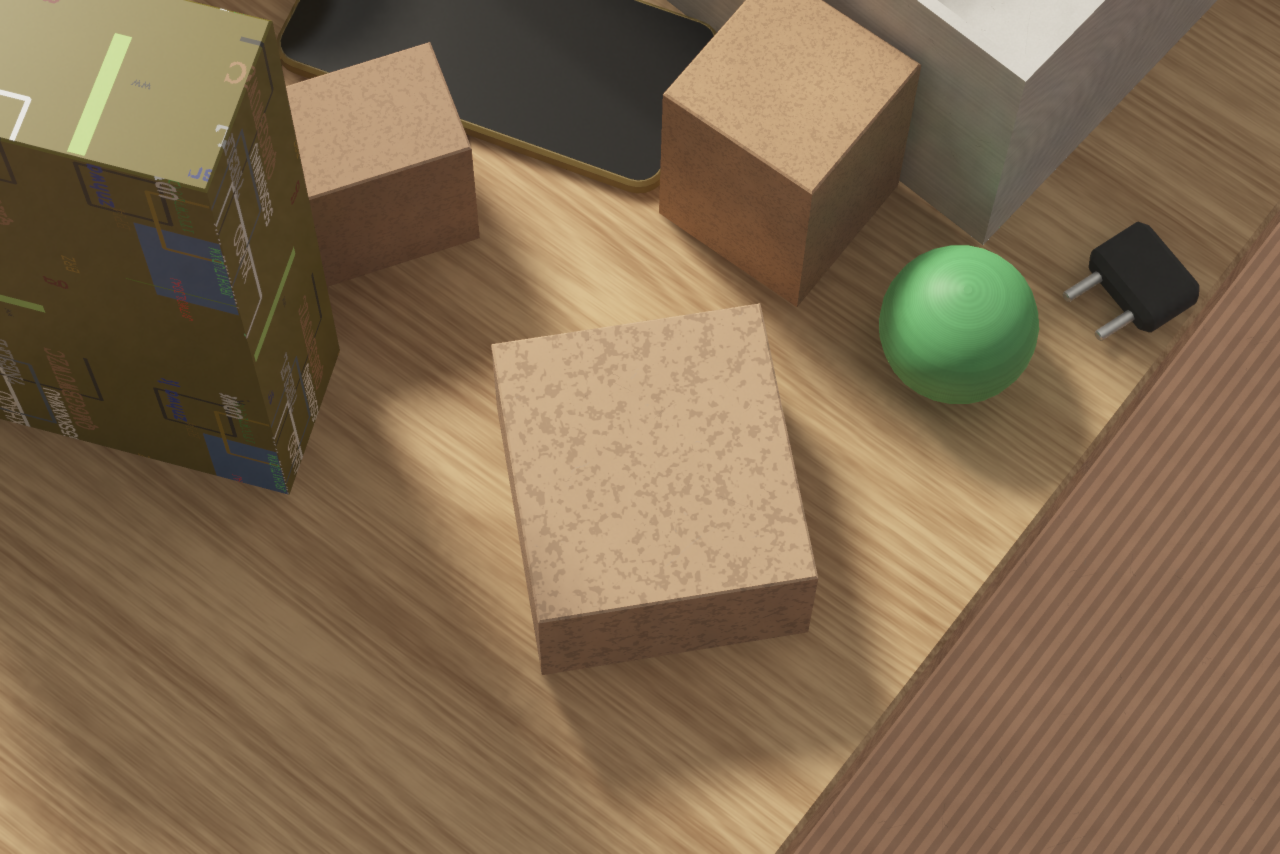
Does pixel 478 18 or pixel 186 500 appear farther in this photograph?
pixel 478 18

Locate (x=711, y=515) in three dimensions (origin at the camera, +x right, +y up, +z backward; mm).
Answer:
(24, -30, -965)

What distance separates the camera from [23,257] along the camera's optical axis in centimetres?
89.5

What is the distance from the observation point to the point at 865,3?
3.276 feet

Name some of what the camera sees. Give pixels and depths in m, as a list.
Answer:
- plug (1138,280): 1.048 m

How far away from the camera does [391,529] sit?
1.02 m

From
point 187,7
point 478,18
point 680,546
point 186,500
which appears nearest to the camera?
point 187,7

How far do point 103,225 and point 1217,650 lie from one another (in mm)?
1235

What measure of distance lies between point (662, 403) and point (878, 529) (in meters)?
0.10

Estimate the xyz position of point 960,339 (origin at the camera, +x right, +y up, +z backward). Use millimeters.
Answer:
(111, 30, -997)

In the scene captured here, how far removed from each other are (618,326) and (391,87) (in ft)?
0.39

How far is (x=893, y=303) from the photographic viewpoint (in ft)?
3.32

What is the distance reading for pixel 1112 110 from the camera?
1.09 metres

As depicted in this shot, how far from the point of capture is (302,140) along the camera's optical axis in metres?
1.00

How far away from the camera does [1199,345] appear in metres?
2.03

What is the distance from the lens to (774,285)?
1055 mm

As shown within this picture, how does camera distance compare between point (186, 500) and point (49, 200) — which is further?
point (186, 500)

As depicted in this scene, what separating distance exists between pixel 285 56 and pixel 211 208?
275 millimetres
